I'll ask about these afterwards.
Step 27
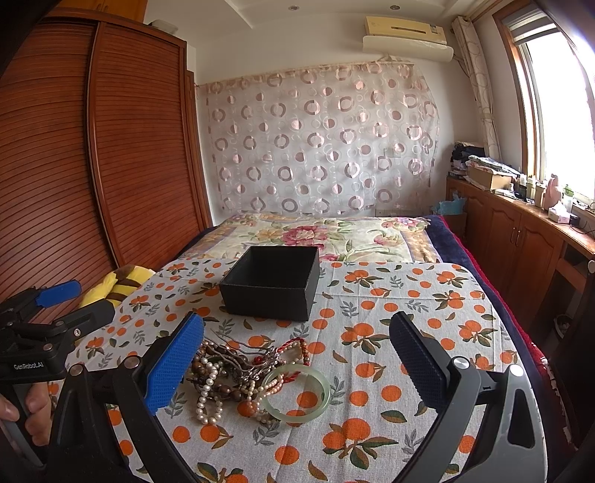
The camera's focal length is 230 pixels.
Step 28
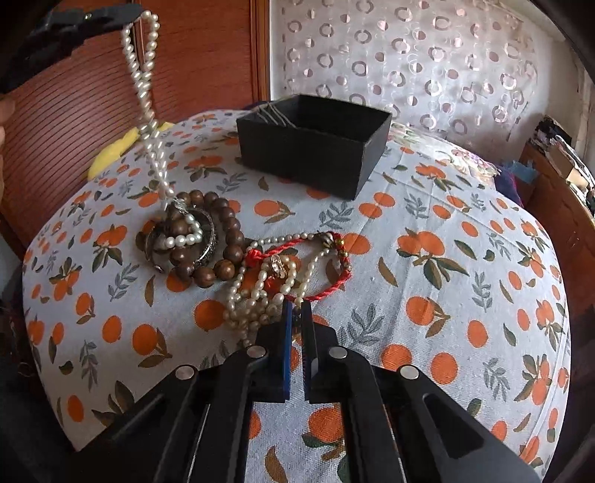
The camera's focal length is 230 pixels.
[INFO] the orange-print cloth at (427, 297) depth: 13.5 centimetres
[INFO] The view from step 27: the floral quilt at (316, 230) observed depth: 132.7 centimetres
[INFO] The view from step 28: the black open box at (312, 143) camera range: 17.0 centimetres
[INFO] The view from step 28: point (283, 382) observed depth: 6.9 centimetres
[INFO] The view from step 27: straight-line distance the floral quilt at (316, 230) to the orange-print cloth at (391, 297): 101.8 centimetres
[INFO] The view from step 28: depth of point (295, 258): 15.6 centimetres
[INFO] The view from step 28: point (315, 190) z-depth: 20.3 centimetres
